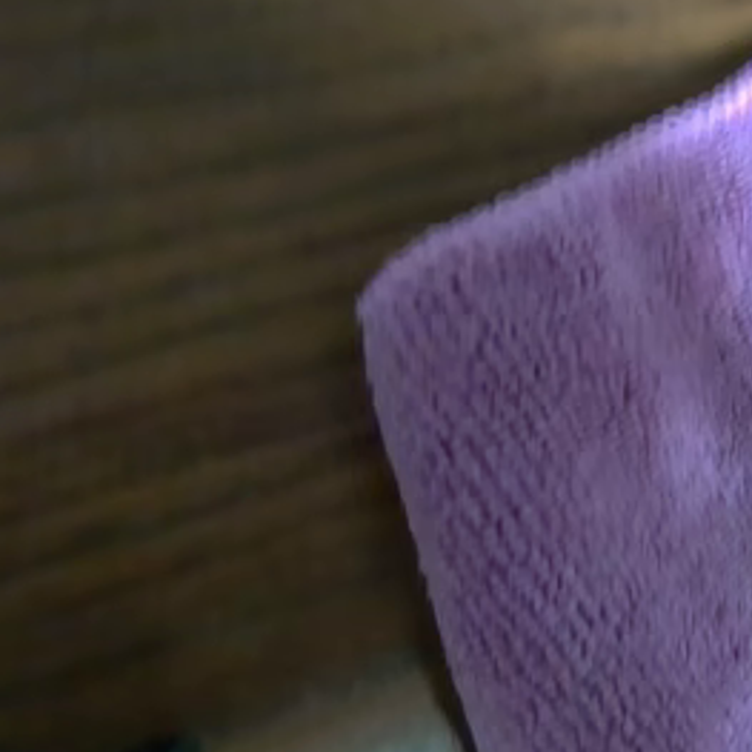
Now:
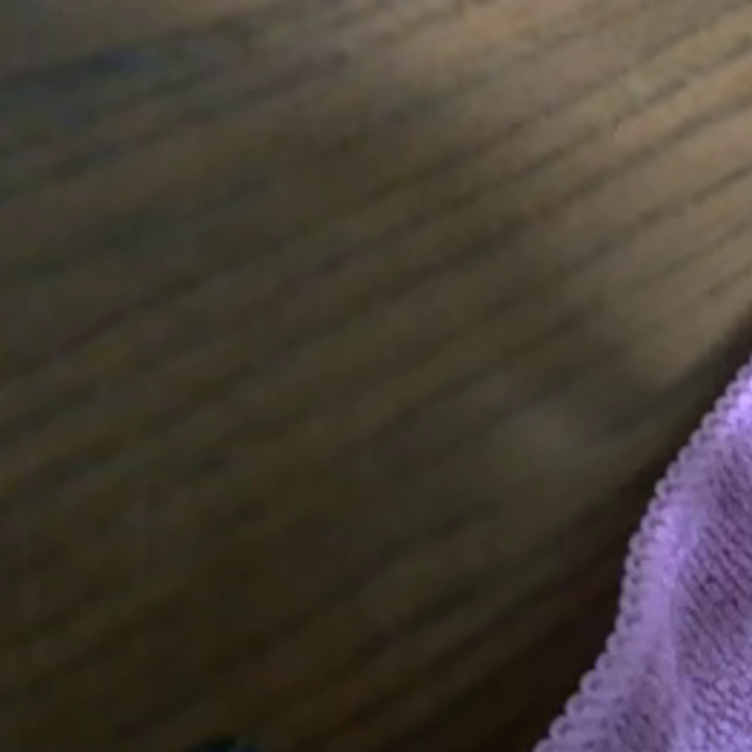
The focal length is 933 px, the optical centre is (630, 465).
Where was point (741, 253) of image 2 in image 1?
out of view
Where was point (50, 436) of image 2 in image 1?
out of view
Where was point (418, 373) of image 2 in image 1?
out of view
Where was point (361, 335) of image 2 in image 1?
out of view
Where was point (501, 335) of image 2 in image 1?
out of view
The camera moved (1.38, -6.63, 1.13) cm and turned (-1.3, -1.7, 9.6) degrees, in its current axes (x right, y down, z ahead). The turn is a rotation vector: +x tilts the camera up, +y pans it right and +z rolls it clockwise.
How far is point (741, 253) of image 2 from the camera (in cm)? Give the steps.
Same point in image 1: out of view, so can't triangulate
Depth by eye ≈ 12.5 cm
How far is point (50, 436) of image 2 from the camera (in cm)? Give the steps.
Same point in image 1: out of view, so can't triangulate
Depth by eye ≈ 9.2 cm
